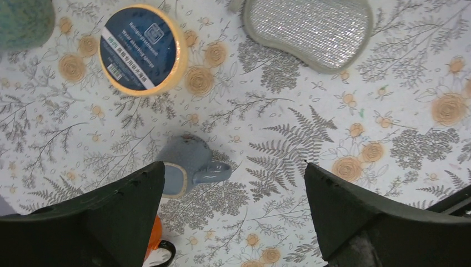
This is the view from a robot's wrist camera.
Which way should the gripper move sideways to back away from the orange mug at column 158, row 243, right or left, from the camera's view?
right
Which of the orange mug at column 158, row 243 or the small grey-blue ceramic mug at column 191, row 169 would a wiper moving upward from the image's bottom border reach sooner?
the orange mug
After a quarter turn to the right, which edge would the orange mug at column 158, row 243 be closer to, the bottom or top?
top
